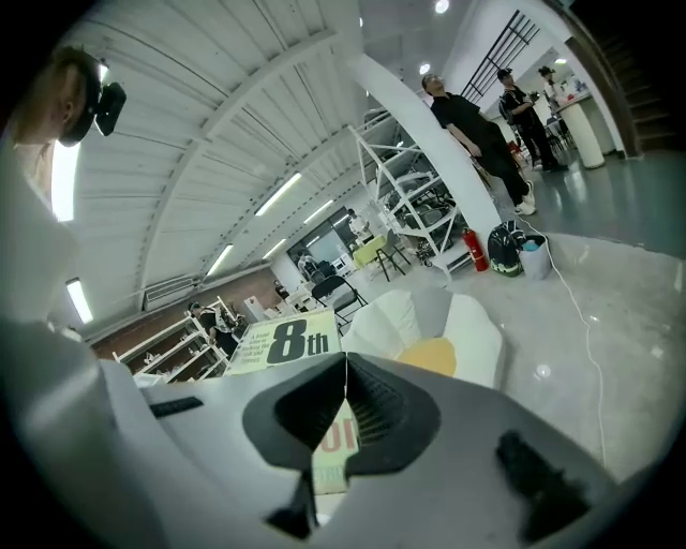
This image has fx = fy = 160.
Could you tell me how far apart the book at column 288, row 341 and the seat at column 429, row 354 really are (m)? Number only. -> 0.876
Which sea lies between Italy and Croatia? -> The Adriatic Sea
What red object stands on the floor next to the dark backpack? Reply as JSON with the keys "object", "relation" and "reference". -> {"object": "fire extinguisher", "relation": "next to", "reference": "dark backpack"}
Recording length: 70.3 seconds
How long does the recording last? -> The recording lasts 70.3 seconds.
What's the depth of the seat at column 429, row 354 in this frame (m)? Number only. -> 0.811
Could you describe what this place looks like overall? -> It is a large indoor workspace with a white ribbed ceiling, strip lights and a shiny pale floor, seen at a tilt through a fisheye lens. Several people are around the room, along with chairs, shelving and a white metal frame. Up close, a gripper points towards a pale yellow printed item and a white cushion-like object with a yellow-orange centre.
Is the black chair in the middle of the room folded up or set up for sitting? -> Set up for sitting
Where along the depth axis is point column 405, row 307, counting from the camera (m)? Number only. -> 1.058
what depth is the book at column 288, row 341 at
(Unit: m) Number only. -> 0.241
